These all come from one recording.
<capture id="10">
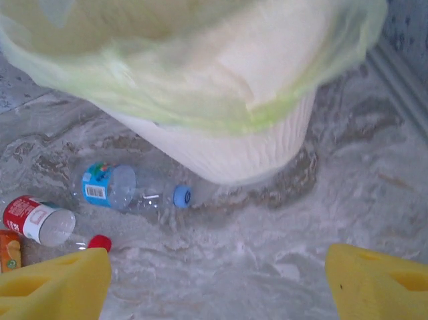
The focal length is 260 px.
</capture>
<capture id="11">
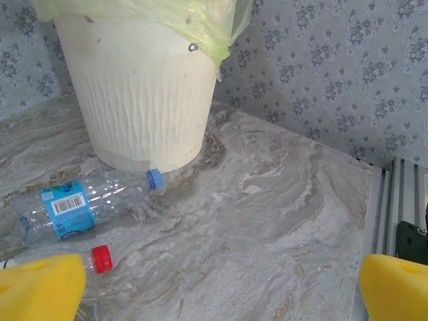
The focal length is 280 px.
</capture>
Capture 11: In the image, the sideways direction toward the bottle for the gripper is left.
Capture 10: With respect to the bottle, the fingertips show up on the right side of the frame.
